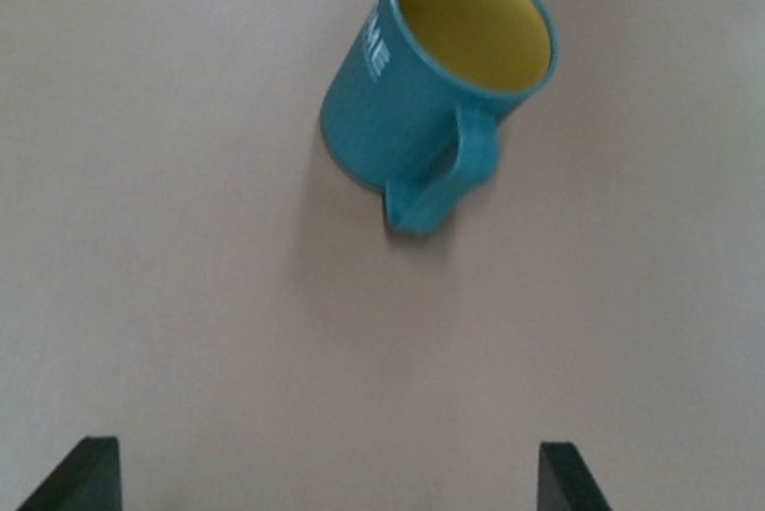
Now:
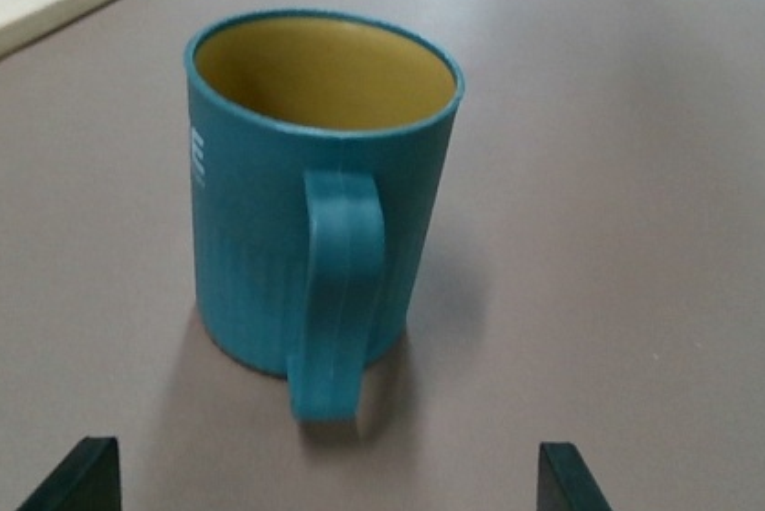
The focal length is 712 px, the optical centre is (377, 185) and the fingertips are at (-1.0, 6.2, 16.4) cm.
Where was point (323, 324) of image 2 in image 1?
[439, 189]
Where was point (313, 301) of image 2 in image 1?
[442, 180]
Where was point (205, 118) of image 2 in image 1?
[399, 49]
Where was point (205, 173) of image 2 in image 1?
[381, 76]
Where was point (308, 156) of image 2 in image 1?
[462, 99]
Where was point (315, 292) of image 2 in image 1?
[449, 180]
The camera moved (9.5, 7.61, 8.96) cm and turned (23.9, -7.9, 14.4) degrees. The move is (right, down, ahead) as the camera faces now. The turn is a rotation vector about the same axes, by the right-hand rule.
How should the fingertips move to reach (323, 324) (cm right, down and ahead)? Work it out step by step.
Match in image 1: (439, 189)
Lens distortion: small
With the camera's turn undone = (439, 189) rotated by (-23.9, 7.9, -14.4) degrees = (590, 474)
Parallax in x = 590 - 323 = 267 px
Pixels from centre = 590 - 377 = 213 px
Depth = (focal length * move right - pixels from centre * move ahead) / parallax = (712 * 9.5 - 213 * 8.96) / 267 = (6764 - 1908.48) / 267 = 4855.52 / 267 = 18.2 cm
Right of the camera = (x - centre x) * depth / focal length = (323 - 377) * 18.2 / 712 = -1.4 cm
Down from the camera = (y - centre y) * depth / focal length = (324 - 185) * 18.2 / 712 = 3.6 cm
Offset = (right, down, depth) - fingertips = (-1.4, 3.6, 18.2) - (-1.0, 6.2, 16.4) = (-0.4, -2.6, 1.8) cm
Is that point where the fingertips would close? no
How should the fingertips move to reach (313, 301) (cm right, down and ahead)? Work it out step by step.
Match in image 1: (442, 180)
Lens distortion: small
With the camera's turn undone = (442, 180) rotated by (-23.9, 7.9, -14.4) degrees = (590, 463)
Parallax in x = 590 - 313 = 277 px
Pixels from centre = 590 - 377 = 213 px
Depth = (focal length * move right - pixels from centre * move ahead) / parallax = (712 * 9.5 - 213 * 8.96) / 277 = (6764 - 1908.48) / 277 = 4855.52 / 277 = 17.5 cm
Right of the camera = (x - centre x) * depth / focal length = (313 - 377) * 17.5 / 712 = -1.6 cm
Down from the camera = (y - centre y) * depth / focal length = (301 - 185) * 17.5 / 712 = 2.9 cm
Offset = (right, down, depth) - fingertips = (-1.6, 2.9, 17.5) - (-1.0, 6.2, 16.4) = (-0.6, -3.3, 1.1) cm
Is that point where the fingertips would close? no
